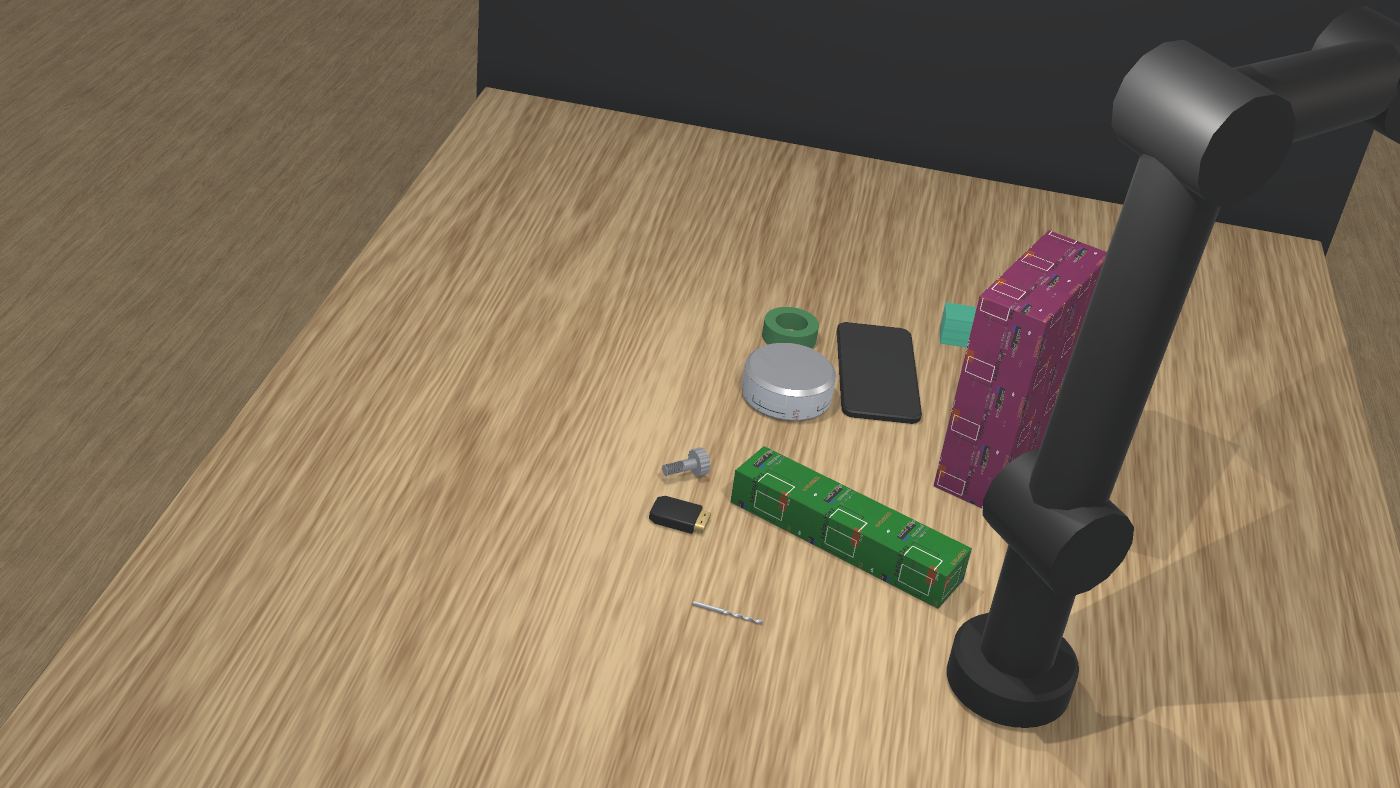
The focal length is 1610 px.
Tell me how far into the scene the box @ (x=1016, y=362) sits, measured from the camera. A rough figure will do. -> Around 1.3 m.
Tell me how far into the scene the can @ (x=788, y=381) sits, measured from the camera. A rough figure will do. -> Around 1.5 m.
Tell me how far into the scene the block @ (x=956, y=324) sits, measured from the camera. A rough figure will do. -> Around 1.6 m.
